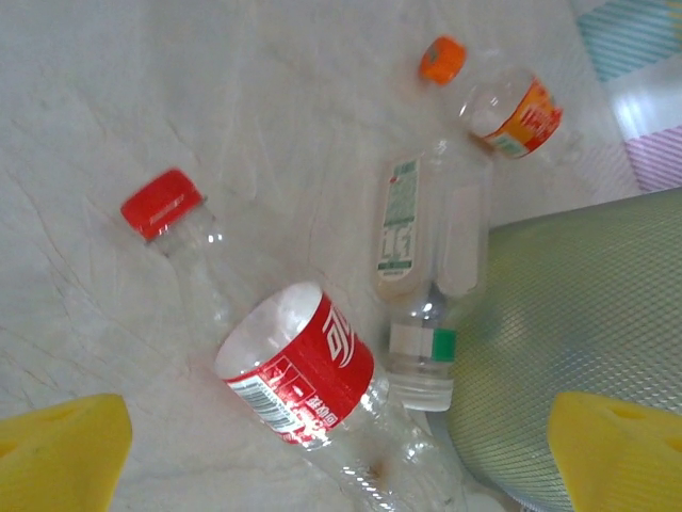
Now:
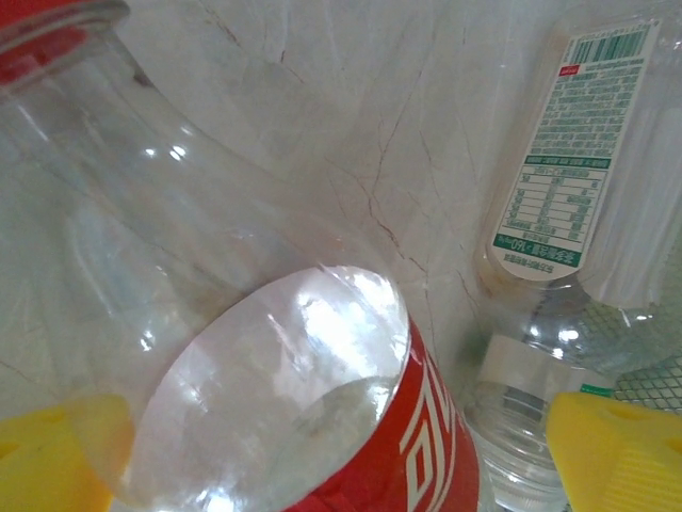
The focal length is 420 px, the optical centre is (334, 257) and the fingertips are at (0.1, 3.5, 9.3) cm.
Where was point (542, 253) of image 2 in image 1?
[397, 266]
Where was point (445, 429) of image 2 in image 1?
[347, 333]
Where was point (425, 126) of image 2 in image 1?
[329, 217]
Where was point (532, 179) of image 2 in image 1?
[387, 233]
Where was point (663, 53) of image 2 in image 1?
[424, 167]
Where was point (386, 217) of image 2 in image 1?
[318, 264]
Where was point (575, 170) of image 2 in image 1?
[403, 224]
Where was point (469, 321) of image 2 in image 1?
[381, 320]
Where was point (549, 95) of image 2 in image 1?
[387, 192]
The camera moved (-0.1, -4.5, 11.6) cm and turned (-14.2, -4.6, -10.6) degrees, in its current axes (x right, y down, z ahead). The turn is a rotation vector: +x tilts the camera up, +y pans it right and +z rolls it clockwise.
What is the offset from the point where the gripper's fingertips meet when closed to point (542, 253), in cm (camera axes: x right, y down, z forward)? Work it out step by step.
Match in image 1: (397, 266)
Lens distortion: small
Without the rotation = (397, 266) rotated by (14.2, 4.6, 10.6) degrees = (441, 175)
Shift in x = 441 - 542 = -101 px
Pixels from centre = 441 - 334 = 107 px
Depth = (focal length · move right - pixels from centre · move ahead) / shift = (420 · (-0.1) - 107 · 11.6) / (-101) = (-42 - 1241.2) / (-101) = -1283.2 / (-101) = 12.7 cm
Right of the camera = (x - centre x) · depth / focal length = (542 - 334) · 12.7 / 420 = 6.3 cm
Down from the camera = (y - centre y) · depth / focal length = (253 - 257) · 12.7 / 420 = -0.1 cm
Offset = (right, down, depth) - fingertips = (6.3, -0.1, 12.7) - (0.1, 3.5, 9.3) = (6.2, -3.6, 3.4) cm
Between the fingers? no
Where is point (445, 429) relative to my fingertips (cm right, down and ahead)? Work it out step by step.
Match in image 1: (347, 333)
Lens distortion: small
Without the rotation = (347, 333) rotated by (14.2, 4.6, 10.6) degrees = (376, 233)
Shift in y = 233 - 429 = -196 px
Pixels from centre = 233 - 257 = -24 px
Depth = (focal length · move down - pixels from centre · move ahead) / shift = (420 · (-4.5) - (-24) · 11.6) / (-196) = (-1890 - (-278.4)) / (-196) = -1611.6 / (-196) = 8.2 cm
Right of the camera = (x - centre x) · depth / focal length = (445 - 334) · 8.2 / 420 = 2.2 cm
Down from the camera = (y - centre y) · depth / focal length = (429 - 257) · 8.2 / 420 = 3.4 cm
Offset = (right, down, depth) - fingertips = (2.2, 3.4, 8.2) - (0.1, 3.5, 9.3) = (2.1, -0.1, -1.1) cm
Between the fingers? maybe
